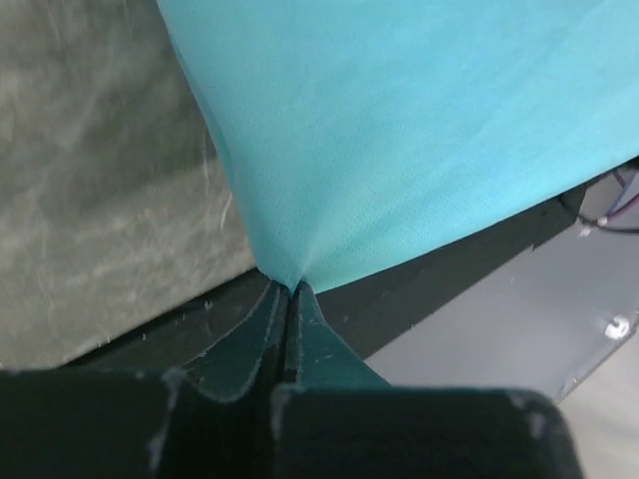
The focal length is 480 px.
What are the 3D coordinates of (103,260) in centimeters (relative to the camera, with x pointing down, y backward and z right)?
(0.9, -19.4, -8.9)

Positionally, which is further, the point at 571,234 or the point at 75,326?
the point at 571,234

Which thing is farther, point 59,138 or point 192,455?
point 59,138

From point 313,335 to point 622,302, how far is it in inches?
30.57

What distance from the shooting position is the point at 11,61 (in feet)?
0.471

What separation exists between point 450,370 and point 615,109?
30.4 centimetres

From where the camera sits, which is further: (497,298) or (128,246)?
(497,298)

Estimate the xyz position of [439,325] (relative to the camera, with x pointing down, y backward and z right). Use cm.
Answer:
(7.0, -39.1, 9.7)

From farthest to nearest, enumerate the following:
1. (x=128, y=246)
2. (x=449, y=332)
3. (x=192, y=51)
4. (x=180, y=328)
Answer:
(x=449, y=332) > (x=180, y=328) > (x=128, y=246) > (x=192, y=51)

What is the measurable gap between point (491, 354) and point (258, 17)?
443mm

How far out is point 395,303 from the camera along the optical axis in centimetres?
33.1

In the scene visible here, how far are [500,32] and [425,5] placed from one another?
0.110 ft

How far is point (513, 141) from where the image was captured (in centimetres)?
18.3

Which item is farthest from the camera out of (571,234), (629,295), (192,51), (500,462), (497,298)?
(629,295)

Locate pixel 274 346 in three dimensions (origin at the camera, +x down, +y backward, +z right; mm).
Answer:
(21, -92, -9)

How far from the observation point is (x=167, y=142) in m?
0.186

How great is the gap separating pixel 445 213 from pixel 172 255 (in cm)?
11.9

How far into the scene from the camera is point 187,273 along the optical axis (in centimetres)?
22.2

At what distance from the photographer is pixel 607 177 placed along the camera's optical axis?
451 millimetres

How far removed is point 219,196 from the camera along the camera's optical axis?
0.212 m

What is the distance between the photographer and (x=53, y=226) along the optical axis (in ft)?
0.574

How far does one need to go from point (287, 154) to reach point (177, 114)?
5.6cm

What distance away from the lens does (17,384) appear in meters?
0.033
